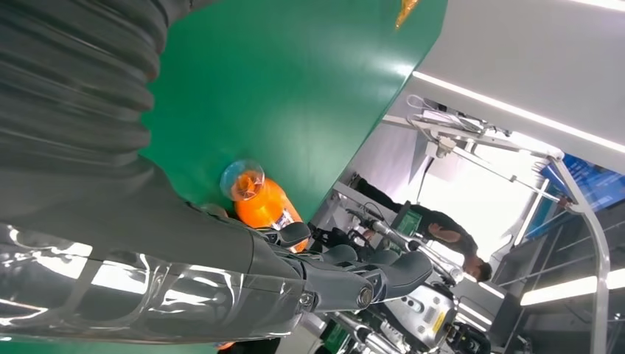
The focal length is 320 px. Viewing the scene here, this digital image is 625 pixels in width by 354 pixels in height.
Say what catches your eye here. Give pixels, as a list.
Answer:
- green table (294, 74)

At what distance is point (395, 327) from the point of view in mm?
1302
